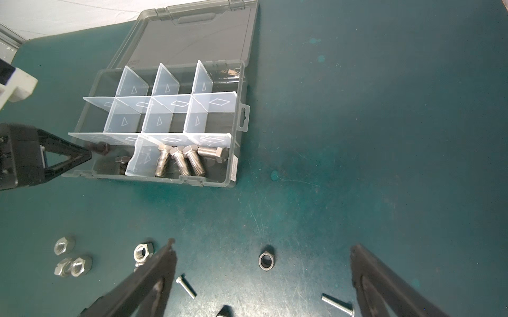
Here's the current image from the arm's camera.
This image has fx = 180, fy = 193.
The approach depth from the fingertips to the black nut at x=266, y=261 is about 3.8 in.
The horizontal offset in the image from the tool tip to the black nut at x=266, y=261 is 0.4 in to the right.
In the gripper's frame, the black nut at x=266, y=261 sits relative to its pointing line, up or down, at 6.0 in down.
